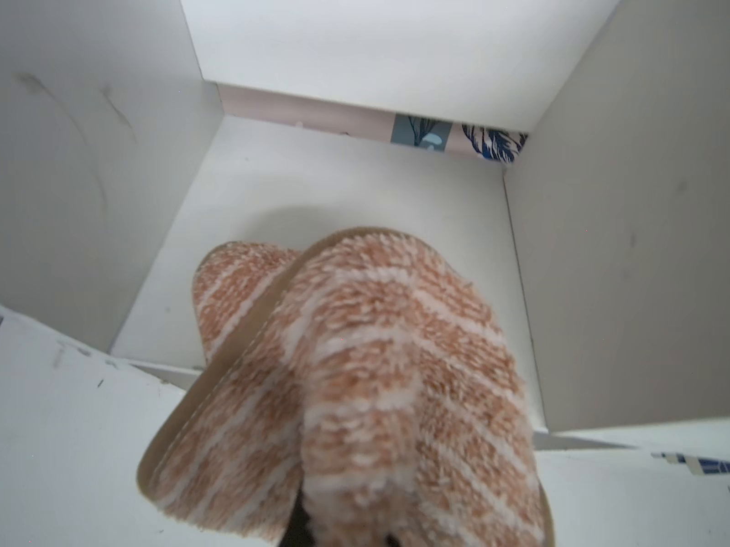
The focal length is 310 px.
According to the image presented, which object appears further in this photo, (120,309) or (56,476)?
(56,476)

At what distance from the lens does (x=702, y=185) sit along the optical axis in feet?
0.29

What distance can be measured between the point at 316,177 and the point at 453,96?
0.08 meters

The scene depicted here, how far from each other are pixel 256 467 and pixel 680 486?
506 mm

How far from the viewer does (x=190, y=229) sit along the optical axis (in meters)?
0.14

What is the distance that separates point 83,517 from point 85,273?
1.081 ft

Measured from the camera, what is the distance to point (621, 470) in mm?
373

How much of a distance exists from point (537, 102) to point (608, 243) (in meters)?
0.08

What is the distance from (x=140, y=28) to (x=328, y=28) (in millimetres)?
76

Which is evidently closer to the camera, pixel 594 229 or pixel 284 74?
pixel 594 229

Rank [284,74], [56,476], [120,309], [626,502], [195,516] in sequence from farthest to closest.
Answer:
[626,502] → [56,476] → [284,74] → [120,309] → [195,516]

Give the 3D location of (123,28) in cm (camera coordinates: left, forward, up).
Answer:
(8.8, 10.4, 8.4)

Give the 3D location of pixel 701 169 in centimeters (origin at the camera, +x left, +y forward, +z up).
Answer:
(-9.0, 9.0, 2.6)

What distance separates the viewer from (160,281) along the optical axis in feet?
0.42

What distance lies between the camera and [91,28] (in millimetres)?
91

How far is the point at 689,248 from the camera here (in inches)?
3.59

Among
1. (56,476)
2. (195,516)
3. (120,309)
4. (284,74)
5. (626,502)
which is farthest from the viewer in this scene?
(626,502)

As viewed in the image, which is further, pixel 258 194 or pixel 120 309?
pixel 258 194

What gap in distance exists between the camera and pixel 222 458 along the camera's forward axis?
0.275ft

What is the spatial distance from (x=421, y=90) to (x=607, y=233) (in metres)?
0.10

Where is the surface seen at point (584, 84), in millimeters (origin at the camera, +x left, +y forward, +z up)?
(-89, 132, 73)

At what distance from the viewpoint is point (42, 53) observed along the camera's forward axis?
78 millimetres

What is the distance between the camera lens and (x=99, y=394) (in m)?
0.32
